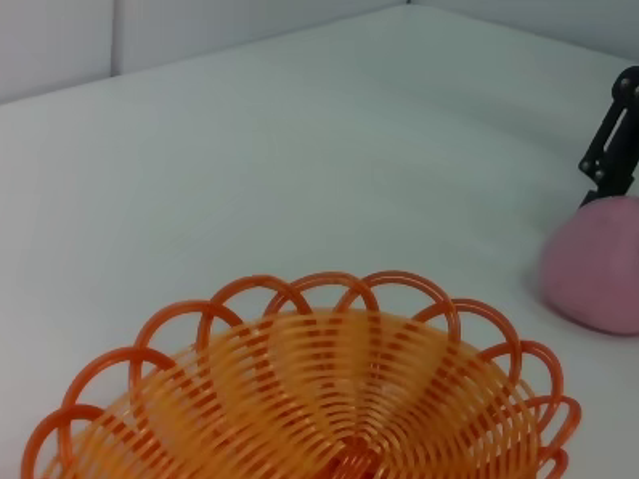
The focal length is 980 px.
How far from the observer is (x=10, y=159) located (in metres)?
0.47

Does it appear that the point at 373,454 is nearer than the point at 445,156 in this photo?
Yes

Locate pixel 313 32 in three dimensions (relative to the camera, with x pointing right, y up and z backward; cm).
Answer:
(-0.4, 15.6, -74.2)

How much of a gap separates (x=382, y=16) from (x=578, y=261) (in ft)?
1.55

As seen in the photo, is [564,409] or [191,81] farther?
[191,81]

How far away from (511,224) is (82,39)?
10.22 inches

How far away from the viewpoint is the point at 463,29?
0.82 meters

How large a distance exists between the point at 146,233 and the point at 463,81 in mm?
337

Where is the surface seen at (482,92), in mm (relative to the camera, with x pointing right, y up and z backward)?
(112, 101, -670)

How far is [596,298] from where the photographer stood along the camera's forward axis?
0.39m

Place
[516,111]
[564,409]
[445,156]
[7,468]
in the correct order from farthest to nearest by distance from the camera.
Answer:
1. [516,111]
2. [445,156]
3. [564,409]
4. [7,468]

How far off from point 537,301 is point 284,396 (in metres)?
0.15

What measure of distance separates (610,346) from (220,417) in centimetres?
17.6

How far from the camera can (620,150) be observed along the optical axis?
0.42 m

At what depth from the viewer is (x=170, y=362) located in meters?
0.28

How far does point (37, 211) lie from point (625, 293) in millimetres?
247

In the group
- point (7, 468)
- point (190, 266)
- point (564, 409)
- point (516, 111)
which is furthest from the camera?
point (516, 111)

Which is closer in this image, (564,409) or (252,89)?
(564,409)

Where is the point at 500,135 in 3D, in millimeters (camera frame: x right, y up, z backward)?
(110, 63, -594)

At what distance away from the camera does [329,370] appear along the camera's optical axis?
1.040ft

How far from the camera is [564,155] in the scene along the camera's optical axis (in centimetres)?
58.0

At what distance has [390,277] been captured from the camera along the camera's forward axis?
1.094 feet

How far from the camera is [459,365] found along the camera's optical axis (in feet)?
1.03
